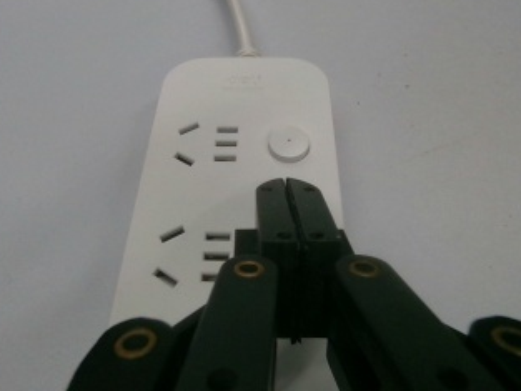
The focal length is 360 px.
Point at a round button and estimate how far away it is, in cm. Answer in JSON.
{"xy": [288, 140], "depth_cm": 12.8}
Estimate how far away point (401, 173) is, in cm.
15.7
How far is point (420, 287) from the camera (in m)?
0.132
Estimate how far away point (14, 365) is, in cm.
12.4
